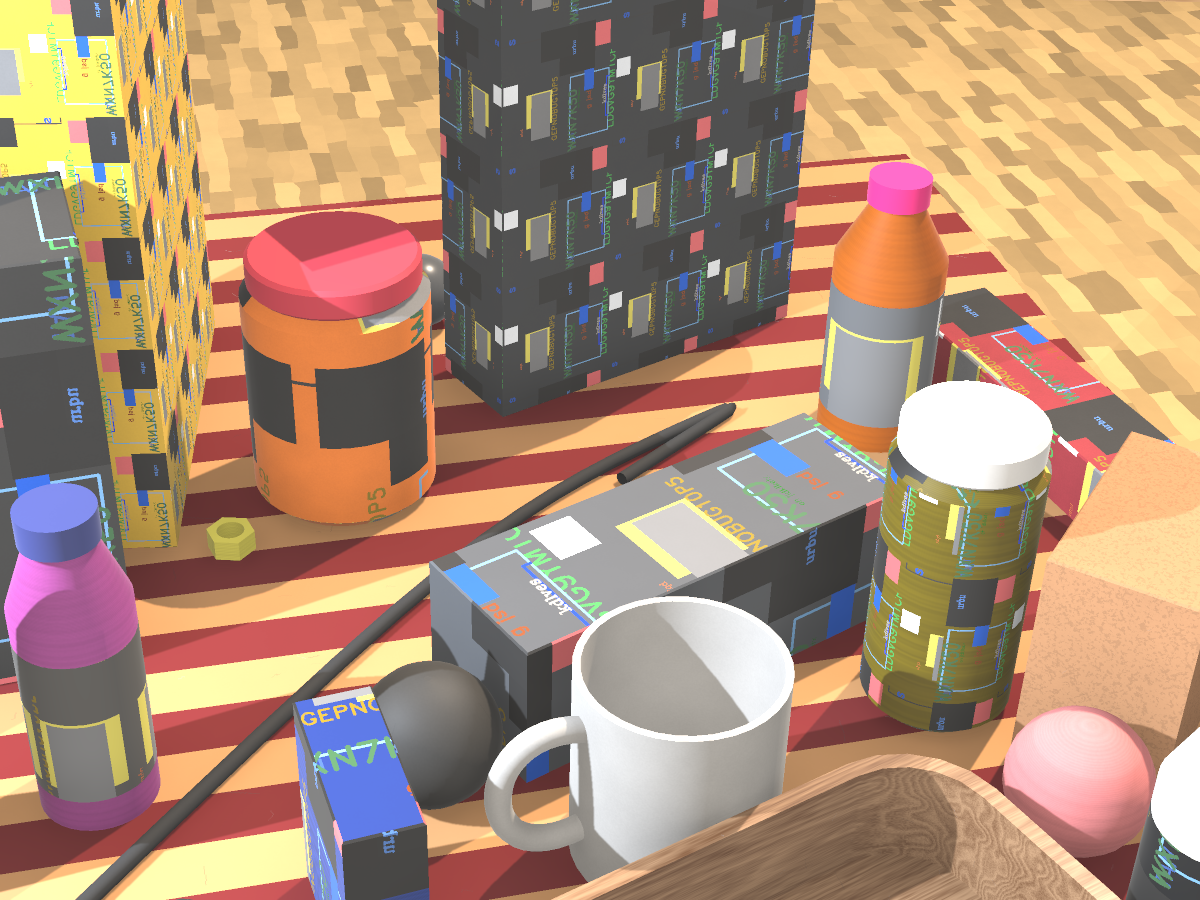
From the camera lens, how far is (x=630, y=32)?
90.6cm

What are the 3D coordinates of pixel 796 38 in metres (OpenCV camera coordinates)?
(0.100, -0.209, 0.972)

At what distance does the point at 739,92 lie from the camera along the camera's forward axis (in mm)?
966

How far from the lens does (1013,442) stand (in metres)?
0.720

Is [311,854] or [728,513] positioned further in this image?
[728,513]

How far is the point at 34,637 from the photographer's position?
680 mm

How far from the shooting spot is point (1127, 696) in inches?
29.09

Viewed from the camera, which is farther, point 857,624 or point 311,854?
point 857,624

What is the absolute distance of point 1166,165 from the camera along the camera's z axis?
3.023 meters

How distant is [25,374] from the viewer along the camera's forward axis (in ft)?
2.379

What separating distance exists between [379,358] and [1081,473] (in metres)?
0.332

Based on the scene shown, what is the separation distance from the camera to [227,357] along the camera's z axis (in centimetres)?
102.0

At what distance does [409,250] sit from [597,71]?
13.1cm

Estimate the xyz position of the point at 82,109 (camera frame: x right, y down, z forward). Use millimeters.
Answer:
(-205, -135, 757)

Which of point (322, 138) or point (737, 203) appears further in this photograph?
point (322, 138)

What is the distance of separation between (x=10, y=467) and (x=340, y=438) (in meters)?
0.164

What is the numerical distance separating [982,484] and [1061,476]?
8.46 inches
